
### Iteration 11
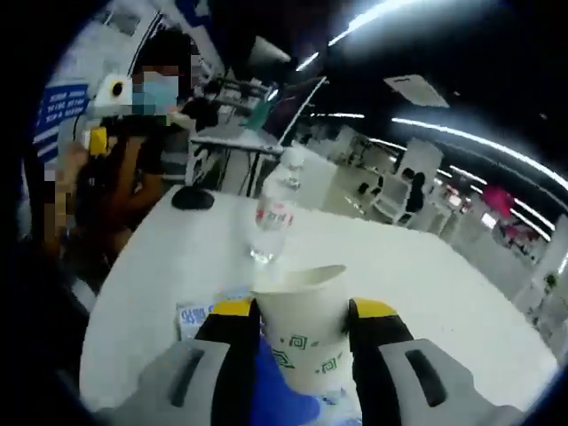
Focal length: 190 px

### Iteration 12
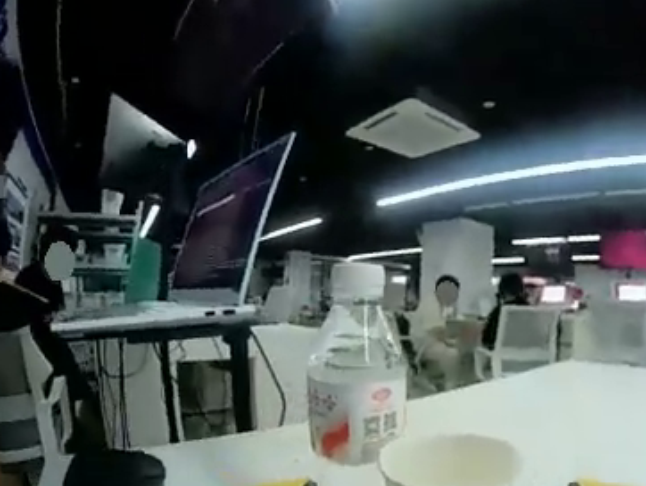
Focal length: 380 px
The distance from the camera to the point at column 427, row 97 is 118 in.
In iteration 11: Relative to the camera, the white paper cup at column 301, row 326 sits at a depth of 3 in.
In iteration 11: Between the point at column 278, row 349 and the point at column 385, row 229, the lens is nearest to the point at column 278, row 349.
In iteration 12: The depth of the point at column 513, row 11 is 74 in.
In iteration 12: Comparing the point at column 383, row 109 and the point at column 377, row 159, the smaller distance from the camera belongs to the point at column 383, row 109.
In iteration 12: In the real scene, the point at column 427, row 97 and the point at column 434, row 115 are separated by 8 in, point to point.
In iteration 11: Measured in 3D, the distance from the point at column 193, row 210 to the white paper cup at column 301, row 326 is 15 in.
